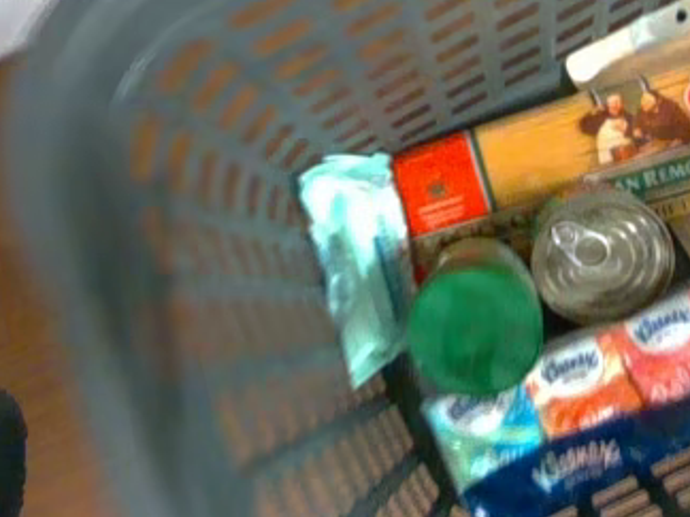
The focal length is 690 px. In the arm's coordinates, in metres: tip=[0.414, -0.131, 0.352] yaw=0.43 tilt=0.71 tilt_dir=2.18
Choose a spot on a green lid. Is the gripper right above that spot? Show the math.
Green lid: pixel (475, 326)
Spot straight below the gripper: (476, 373)
Gap right in the picture ~ 0.000 m
Gap up in the picture ~ 0.022 m
Picture right, in the arm's axes = (cos(yaw), sin(yaw)) = (cos(0.43), sin(0.43)) = (0.909, 0.417)
Picture up, in the arm's axes = (-sin(yaw), cos(yaw)) = (-0.417, 0.909)
Move = gap right * picture right + gap up * picture up = 0.000 * (0.909, 0.417) + 0.022 * (-0.417, 0.909) = (-0.009, 0.020) m
New position = tip + move = (0.414, -0.131) + (-0.009, 0.020) = (0.405, -0.111) m
Length of the move = sqrt((-0.009)**2 + 0.020**2) = 0.022 m
Lined up (within 0.02 m)? 0.022 >= 0.02, so no
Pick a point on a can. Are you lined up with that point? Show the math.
Can: pixel (603, 258)
Spot straight below the gripper: (476, 373)
Gap right in the picture ~ 0.067 m
Gap up in the picture ~ 0.060 m
Picture right, in the arm's axes = (cos(yaw), sin(yaw)) = (cos(0.43), sin(0.43)) = (0.909, 0.417)
Picture up, in the arm's axes = (-sin(yaw), cos(yaw)) = (-0.417, 0.909)
Move = gap right * picture right + gap up * picture up = 0.067 * (0.909, 0.417) + 0.060 * (-0.417, 0.909) = (0.036, 0.082) m
New position = tip + move = (0.414, -0.131) + (0.036, 0.082) = (0.450, -0.049) m
Length of the move = sqrt(0.036**2 + 0.082**2) = 0.090 m
Lined up (within 0.02 m)? 0.090 >= 0.02, so no
